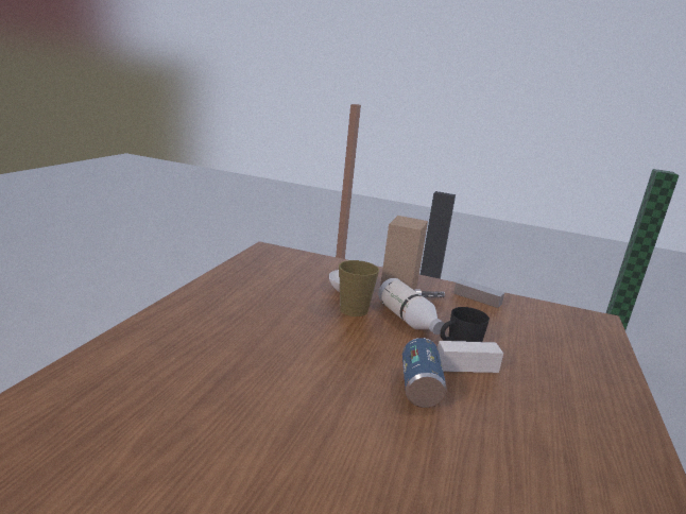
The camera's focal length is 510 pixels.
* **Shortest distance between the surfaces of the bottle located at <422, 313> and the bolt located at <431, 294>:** 4 cm
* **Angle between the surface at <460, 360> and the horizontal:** 90 degrees
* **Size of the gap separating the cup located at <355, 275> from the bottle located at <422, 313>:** 3 cm
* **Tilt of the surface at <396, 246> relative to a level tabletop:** 90 degrees
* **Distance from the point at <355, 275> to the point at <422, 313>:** 16 cm
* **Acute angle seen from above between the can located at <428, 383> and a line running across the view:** 87 degrees
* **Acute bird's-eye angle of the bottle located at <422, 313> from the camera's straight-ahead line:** 29 degrees
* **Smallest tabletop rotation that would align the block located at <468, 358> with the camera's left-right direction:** 5 degrees
